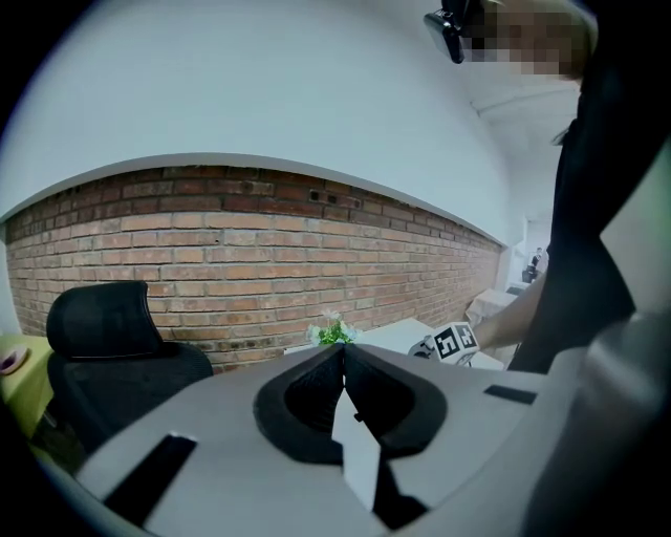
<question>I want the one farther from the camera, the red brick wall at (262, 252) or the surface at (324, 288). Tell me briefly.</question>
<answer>The surface at (324, 288).</answer>
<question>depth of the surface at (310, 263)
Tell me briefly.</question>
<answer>24.6 in or so.</answer>
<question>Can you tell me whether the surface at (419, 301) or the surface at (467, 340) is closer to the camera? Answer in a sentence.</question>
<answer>The surface at (467, 340) is closer to the camera.</answer>
